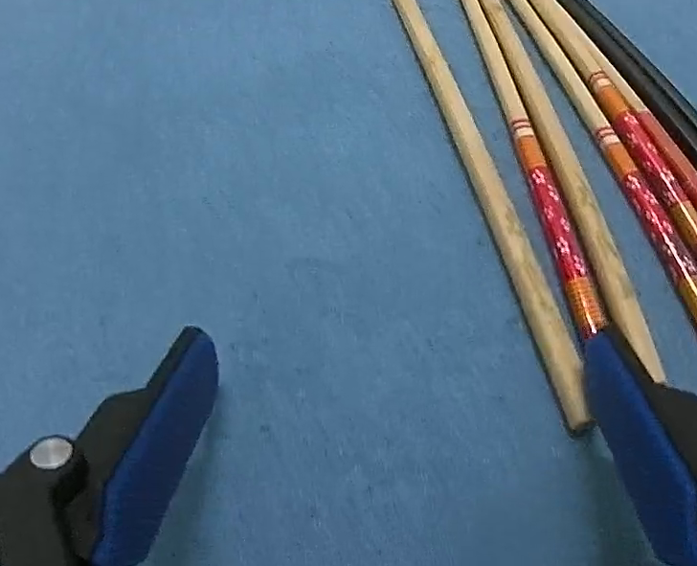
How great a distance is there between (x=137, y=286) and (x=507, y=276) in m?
0.093

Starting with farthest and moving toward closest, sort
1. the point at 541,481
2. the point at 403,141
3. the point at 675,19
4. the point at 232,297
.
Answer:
the point at 675,19
the point at 403,141
the point at 232,297
the point at 541,481

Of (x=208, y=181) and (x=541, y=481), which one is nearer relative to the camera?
(x=541, y=481)

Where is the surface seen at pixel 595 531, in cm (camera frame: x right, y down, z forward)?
(4.9, 5.4, 10.8)

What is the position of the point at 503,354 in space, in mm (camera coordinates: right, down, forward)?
(35, 17, 130)

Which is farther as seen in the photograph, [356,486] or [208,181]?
[208,181]

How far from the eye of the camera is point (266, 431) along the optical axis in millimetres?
125

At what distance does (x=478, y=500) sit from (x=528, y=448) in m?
0.016

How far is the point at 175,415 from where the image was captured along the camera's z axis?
0.330ft

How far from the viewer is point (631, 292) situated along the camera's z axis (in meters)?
0.129

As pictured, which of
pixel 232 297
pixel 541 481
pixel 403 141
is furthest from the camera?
pixel 403 141

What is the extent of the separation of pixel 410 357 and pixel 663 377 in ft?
0.191

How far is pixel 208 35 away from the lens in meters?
0.197

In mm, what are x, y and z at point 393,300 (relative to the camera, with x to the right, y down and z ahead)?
(11, 4, 139)

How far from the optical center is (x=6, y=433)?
12.6 centimetres

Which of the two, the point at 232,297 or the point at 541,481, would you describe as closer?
the point at 541,481

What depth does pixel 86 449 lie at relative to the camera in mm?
83

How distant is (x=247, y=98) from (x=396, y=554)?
0.453ft

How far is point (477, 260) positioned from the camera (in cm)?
14.3

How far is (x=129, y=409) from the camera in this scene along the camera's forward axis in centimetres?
9.3

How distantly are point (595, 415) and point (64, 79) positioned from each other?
8.02 inches

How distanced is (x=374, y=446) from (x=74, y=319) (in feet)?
0.271

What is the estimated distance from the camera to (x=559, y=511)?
0.111m
